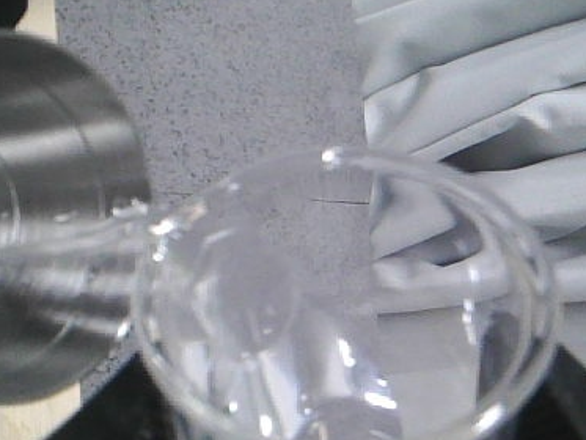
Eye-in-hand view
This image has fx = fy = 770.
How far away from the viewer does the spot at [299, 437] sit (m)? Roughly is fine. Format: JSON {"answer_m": 0.13}
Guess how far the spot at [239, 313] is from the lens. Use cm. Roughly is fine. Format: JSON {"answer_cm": 12}
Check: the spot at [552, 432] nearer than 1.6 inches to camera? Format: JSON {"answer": false}
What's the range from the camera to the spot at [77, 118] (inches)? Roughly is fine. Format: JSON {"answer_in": 5}
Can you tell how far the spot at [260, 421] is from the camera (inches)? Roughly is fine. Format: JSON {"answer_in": 5}
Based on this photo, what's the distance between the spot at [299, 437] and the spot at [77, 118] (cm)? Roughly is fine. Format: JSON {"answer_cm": 6}
